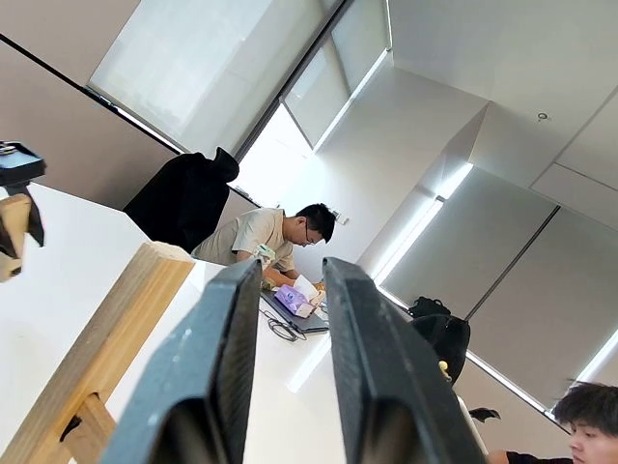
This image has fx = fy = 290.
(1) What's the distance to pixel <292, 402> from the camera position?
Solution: It's roughly 58.7 centimetres from the lens.
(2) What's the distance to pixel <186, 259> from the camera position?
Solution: It's roughly 18.5 centimetres from the lens.
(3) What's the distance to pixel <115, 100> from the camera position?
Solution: It's roughly 144.1 centimetres from the lens.
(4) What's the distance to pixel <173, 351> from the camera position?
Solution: It's roughly 6.1 centimetres from the lens.
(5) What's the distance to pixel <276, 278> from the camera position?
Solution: It's roughly 120.1 centimetres from the lens.
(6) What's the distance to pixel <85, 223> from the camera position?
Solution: It's roughly 67.8 centimetres from the lens.
